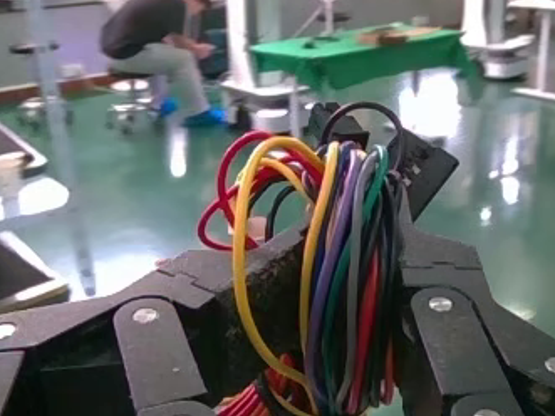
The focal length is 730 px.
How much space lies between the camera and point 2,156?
173.8 cm

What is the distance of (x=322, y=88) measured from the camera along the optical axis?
11.742ft

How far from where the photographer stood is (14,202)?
1687mm

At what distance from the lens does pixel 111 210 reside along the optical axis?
3.461 m

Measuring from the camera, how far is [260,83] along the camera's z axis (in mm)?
4331

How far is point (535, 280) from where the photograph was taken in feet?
9.099

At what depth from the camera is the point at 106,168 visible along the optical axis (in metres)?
4.019

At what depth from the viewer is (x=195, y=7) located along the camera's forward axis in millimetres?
4883
